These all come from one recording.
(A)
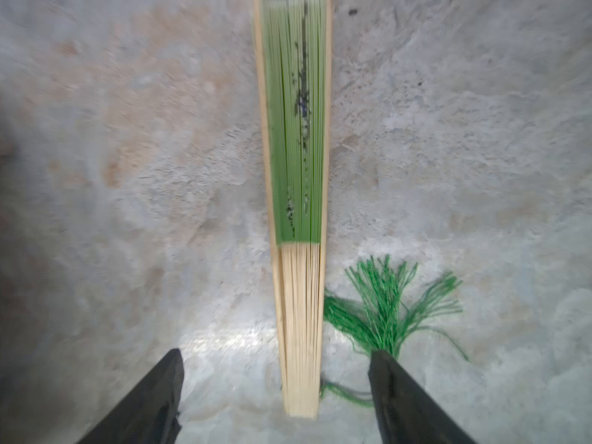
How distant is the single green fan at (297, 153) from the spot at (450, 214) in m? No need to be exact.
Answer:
0.09 meters
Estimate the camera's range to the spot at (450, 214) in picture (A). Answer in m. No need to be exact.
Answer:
0.14 meters
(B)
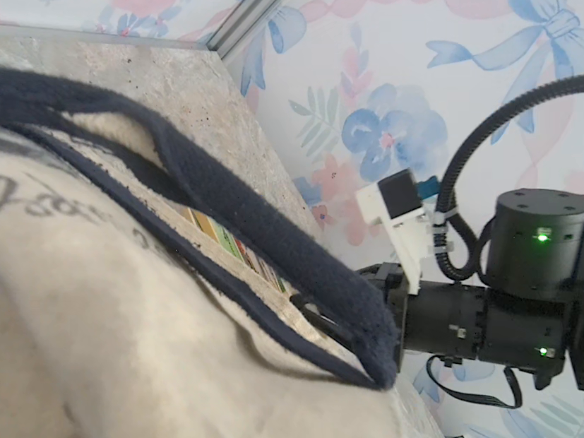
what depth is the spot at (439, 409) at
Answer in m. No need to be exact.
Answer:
0.80 meters
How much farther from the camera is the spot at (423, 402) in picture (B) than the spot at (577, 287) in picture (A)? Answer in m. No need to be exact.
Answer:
0.60 meters
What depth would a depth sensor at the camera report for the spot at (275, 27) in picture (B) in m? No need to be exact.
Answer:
0.77 meters
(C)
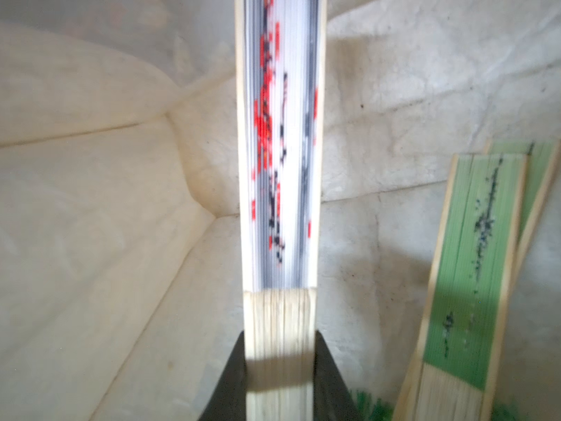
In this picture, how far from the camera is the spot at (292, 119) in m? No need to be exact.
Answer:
0.06 meters
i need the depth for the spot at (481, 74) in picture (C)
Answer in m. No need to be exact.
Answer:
0.12 meters
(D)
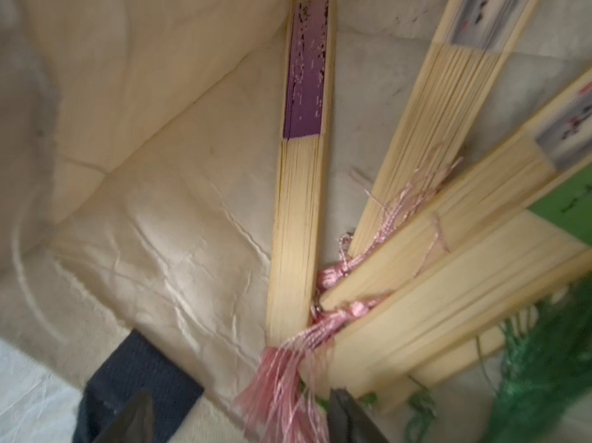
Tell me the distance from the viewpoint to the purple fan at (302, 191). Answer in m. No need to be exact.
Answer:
0.17 meters
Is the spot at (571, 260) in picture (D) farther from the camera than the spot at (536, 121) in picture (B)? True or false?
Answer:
false
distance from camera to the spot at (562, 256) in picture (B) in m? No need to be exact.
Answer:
0.35 meters
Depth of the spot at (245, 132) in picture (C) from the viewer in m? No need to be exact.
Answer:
0.06 meters
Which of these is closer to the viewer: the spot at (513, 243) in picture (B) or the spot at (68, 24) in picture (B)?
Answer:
the spot at (513, 243) in picture (B)
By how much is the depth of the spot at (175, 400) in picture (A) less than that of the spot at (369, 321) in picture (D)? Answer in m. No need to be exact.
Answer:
0.04 meters
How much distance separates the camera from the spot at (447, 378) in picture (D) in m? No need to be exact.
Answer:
0.13 meters
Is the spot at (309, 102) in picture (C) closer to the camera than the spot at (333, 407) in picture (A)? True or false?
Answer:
true
